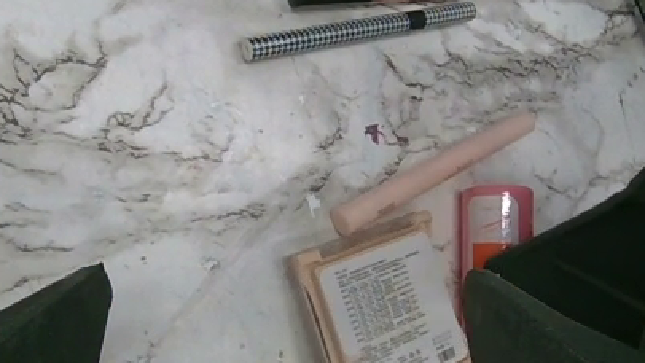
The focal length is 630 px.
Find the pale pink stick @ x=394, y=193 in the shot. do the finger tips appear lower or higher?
Lower
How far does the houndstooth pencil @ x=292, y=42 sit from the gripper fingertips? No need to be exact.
Around 14 centimeters
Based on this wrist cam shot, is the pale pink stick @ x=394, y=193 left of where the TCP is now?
No
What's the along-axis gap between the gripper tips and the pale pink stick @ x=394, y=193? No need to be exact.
Around 10 centimeters
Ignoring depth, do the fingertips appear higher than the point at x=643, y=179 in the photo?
No
